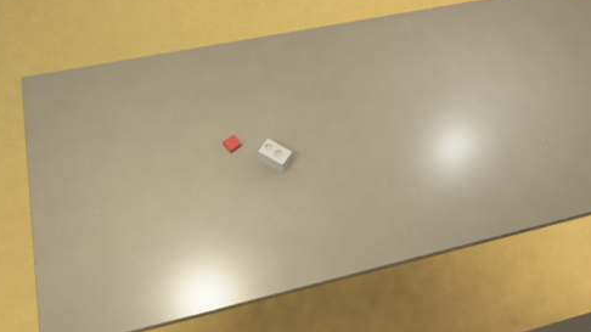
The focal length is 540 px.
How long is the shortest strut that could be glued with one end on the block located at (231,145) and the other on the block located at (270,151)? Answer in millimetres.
about 51 mm
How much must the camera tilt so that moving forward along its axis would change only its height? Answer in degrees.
about 26 degrees
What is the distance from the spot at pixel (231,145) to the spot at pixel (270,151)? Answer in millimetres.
about 95 mm
